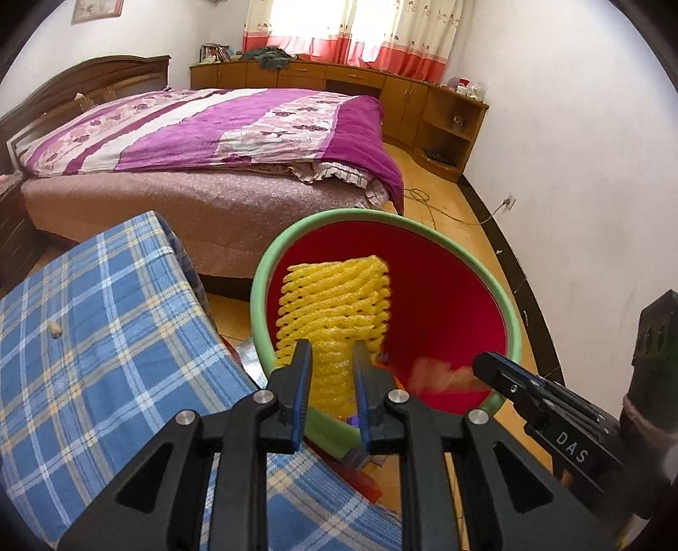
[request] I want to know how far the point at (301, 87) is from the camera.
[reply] 2208 millimetres.
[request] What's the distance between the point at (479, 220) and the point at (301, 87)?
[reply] 2216 millimetres.
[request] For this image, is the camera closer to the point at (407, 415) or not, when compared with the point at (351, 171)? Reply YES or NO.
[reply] YES.
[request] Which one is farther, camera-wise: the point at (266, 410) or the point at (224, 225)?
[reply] The point at (224, 225).
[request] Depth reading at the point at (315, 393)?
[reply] 119 millimetres.
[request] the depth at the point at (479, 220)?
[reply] 1635 millimetres.
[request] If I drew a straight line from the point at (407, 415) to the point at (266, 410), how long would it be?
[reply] 43 millimetres.
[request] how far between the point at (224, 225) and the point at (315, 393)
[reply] 583 millimetres.
